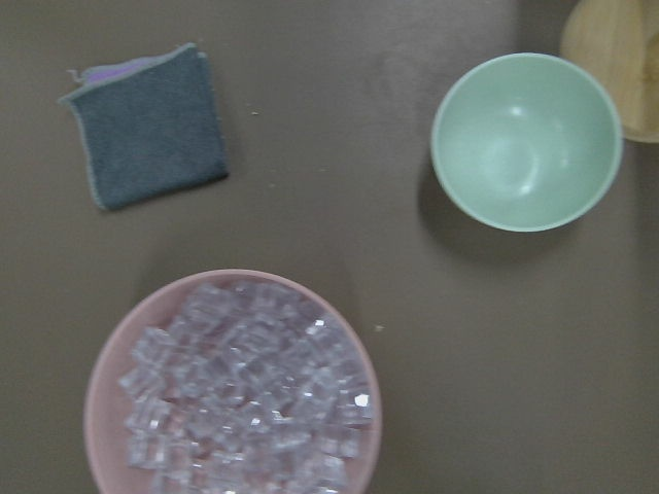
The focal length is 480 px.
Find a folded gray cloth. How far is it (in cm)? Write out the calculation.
Position in the image: (149, 124)
Edges: (83, 142), (216, 111)
Span in pixels = √((216 − 83)² + (142 − 111)²) = 137 px
Physical span ≈ 12.8 cm
Depth = focal length × physical span / span in pixels = 480 × 12.8 / 137 = 44.8 cm
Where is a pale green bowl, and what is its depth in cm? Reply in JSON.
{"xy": [527, 144], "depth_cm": 39.7}
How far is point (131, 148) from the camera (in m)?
0.43
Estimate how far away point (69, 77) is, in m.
0.45
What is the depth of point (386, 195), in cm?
41.3
